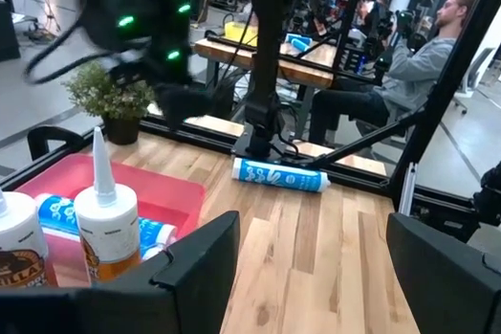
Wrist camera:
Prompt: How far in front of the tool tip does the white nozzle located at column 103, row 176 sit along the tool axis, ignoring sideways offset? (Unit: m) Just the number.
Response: 0.140

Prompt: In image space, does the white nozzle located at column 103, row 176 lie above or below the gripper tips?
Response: above

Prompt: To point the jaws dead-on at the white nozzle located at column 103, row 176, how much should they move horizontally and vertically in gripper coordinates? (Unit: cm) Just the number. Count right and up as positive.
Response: -16.5, -3.2

